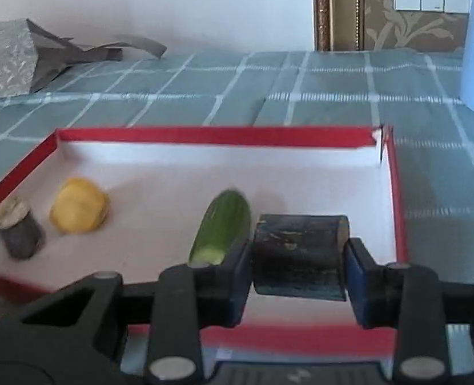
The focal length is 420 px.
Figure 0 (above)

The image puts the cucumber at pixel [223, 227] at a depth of 10.3 inches.
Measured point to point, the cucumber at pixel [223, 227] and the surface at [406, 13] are 21.8 inches apart.
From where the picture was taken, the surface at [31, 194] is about 14.2 inches away.
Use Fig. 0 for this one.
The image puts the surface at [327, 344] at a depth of 7.8 inches.
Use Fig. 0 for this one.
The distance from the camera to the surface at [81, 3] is 32.1 inches.
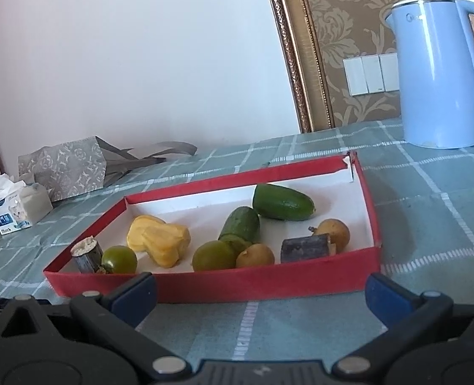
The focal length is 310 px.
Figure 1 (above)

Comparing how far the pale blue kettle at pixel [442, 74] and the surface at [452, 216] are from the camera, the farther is the pale blue kettle at pixel [442, 74].
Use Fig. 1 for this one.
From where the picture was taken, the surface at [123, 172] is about 28.4 inches away.
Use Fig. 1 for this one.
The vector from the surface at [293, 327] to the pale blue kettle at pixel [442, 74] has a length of 15.9 inches.
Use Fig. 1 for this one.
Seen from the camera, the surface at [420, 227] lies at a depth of 9.4 inches.
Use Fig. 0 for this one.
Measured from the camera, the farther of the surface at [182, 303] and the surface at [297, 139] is the surface at [297, 139].
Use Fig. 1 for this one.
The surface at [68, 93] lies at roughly 36.7 inches from the camera.
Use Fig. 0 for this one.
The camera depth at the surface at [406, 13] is 24.3 inches.
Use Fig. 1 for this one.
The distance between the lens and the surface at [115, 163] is 27.2 inches.
